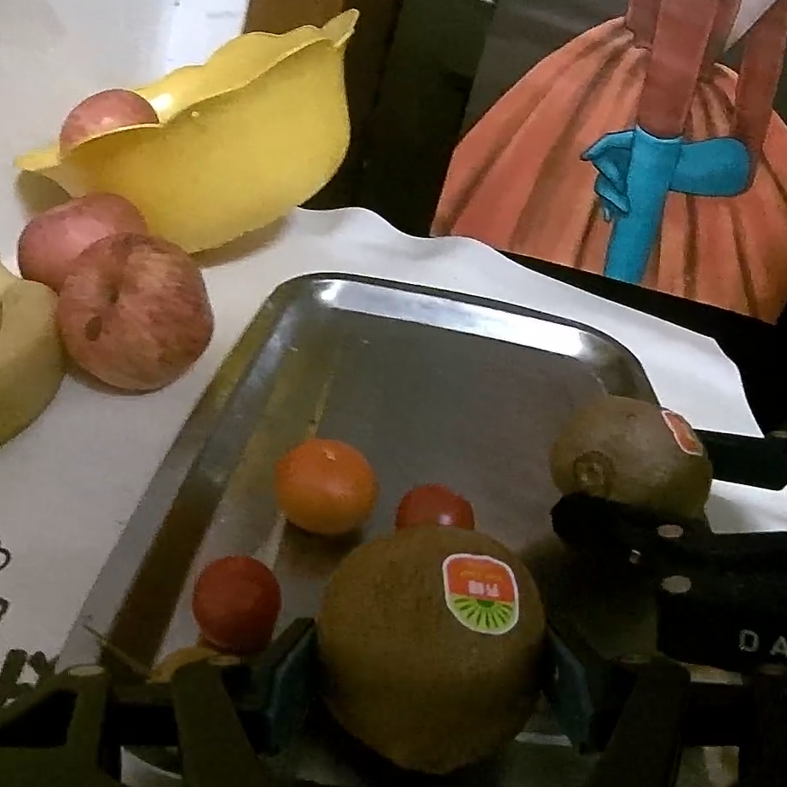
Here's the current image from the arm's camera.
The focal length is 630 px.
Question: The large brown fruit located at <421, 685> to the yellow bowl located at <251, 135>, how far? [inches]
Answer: About 10.4 inches, straight-line.

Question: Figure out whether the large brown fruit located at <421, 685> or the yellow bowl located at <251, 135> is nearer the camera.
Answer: The nearer one is the large brown fruit.

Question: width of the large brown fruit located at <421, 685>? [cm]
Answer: Around 5.0 centimeters across.

